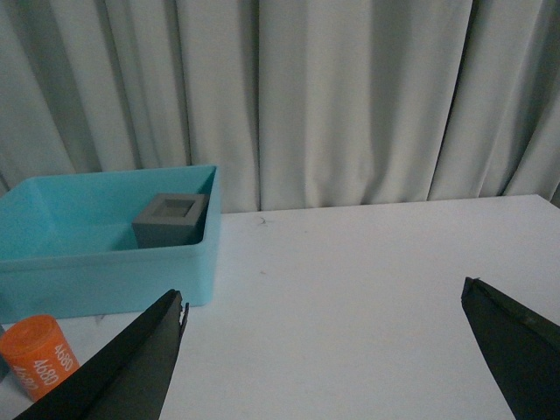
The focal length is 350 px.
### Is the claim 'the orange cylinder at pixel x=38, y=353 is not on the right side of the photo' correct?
yes

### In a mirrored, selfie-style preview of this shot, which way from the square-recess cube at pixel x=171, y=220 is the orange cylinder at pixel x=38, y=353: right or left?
right

